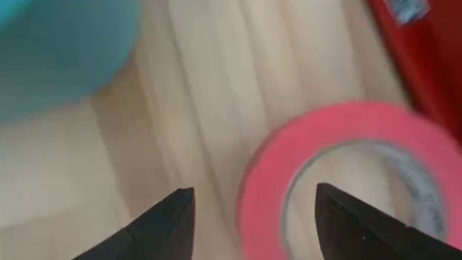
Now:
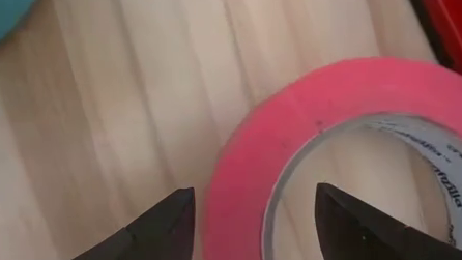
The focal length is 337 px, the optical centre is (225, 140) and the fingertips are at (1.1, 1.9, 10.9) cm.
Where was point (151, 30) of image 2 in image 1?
[203, 77]
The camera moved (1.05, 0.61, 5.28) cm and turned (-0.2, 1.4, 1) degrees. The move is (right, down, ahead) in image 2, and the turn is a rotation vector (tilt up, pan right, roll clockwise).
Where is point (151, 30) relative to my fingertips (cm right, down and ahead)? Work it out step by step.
Match in image 1: (203, 77)
Lens distortion: small
With the camera's turn undone = (203, 77) rotated by (0.2, -1.4, -1) degrees = (194, 76)
Shift in y = 76 − 30 = 46 px
Pixels from centre = 76 − 140 = -64 px
Depth = (focal length × move down − pixels from centre × move ahead) ÷ shift = (337 × 0.61 − (-64) × 5.28) ÷ 46 = (205.57 − (-337.92)) ÷ 46 = 543.49 ÷ 46 = 11.8 cm
Right of the camera = (x − centre x) × depth ÷ focal length = (151 − 225) × 11.8 ÷ 337 = -2.6 cm
Down from the camera = (y − centre y) × depth ÷ focal length = (30 − 140) × 11.8 ÷ 337 = -3.9 cm
Offset = (right, down, depth) − fingertips = (-2.6, -3.9, 11.8) − (1.1, 1.9, 10.9) = (-3.7, -5.8, 0.9) cm
Is that point where the fingertips would close? no
